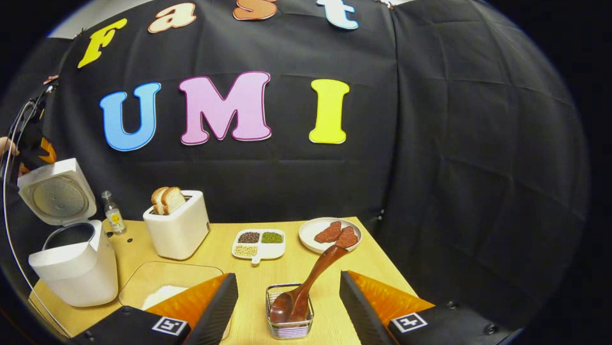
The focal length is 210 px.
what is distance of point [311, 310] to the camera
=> 0.257 m
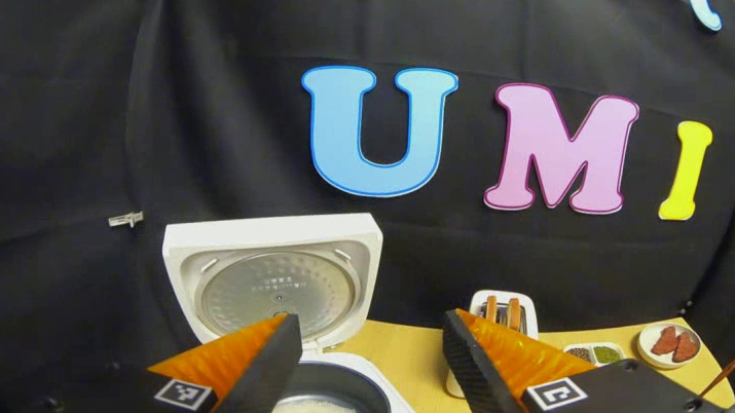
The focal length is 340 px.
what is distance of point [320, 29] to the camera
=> 0.606 m
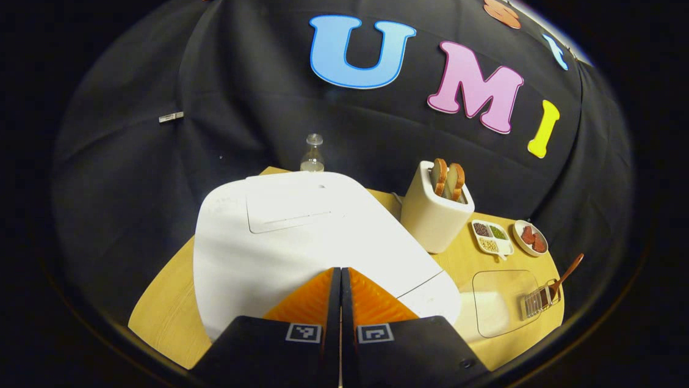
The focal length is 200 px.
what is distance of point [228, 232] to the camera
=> 0.180 m
